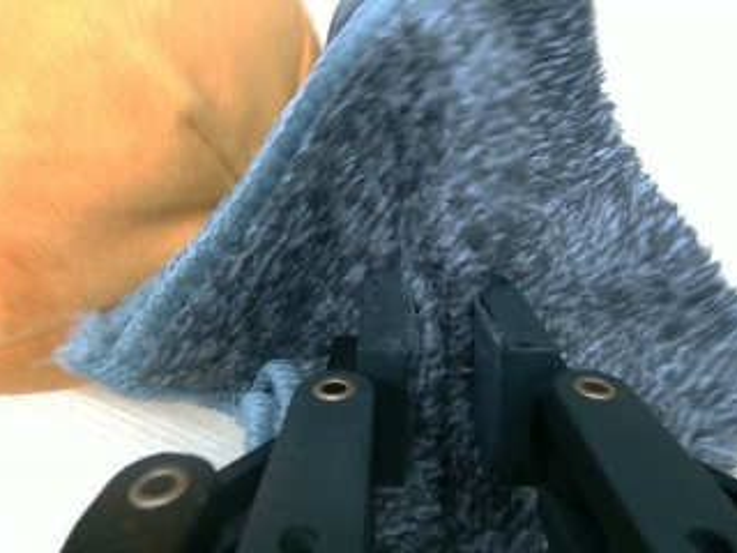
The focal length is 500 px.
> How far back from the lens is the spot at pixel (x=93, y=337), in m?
0.10 metres.
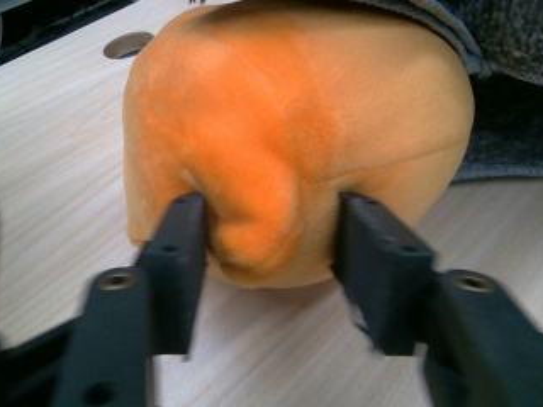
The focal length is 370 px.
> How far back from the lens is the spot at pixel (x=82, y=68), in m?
0.32 metres.
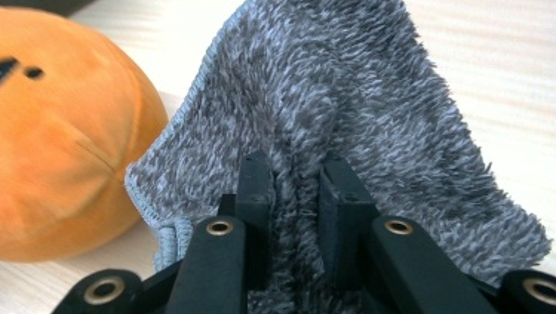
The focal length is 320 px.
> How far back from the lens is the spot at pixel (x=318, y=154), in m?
0.09 metres.
